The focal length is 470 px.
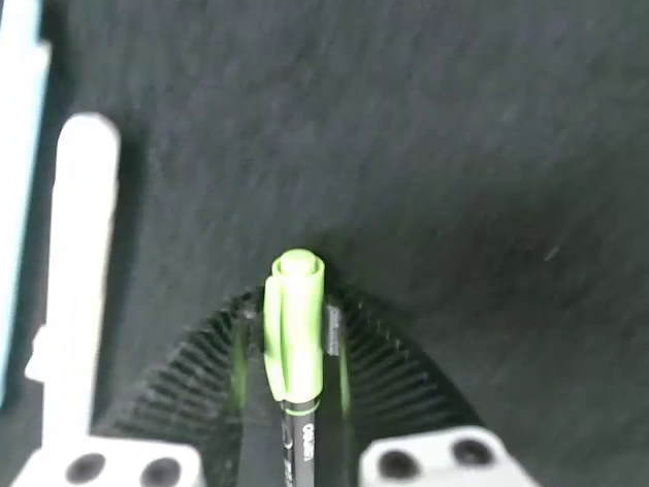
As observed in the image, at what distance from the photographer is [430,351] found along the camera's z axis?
0.14 m

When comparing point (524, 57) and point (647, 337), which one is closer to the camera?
point (524, 57)

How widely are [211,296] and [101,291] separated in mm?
30

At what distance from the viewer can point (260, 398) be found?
145 millimetres

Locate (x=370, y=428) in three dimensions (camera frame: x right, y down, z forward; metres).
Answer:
(0.008, 0.034, 0.086)

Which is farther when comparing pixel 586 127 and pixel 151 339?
pixel 151 339

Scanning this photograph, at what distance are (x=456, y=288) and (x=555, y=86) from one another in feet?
0.17

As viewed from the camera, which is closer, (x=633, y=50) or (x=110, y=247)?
(x=633, y=50)

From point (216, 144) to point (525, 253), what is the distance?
80 mm

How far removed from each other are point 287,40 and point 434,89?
0.107ft

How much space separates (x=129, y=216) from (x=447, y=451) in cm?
9.0

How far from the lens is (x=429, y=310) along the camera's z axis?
0.13 metres

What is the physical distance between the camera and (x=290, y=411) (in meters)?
0.13

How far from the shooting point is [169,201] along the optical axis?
0.380 feet

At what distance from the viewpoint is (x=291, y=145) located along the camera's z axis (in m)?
0.11

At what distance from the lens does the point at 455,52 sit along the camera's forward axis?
9.6 cm

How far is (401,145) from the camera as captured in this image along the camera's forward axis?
10.7cm

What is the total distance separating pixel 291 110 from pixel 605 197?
2.96 inches

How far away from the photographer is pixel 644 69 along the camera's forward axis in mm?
96

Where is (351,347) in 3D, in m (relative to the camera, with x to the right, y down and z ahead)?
(0.006, 0.023, 0.106)

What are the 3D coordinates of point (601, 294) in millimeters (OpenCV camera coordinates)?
(72, 13, 124)
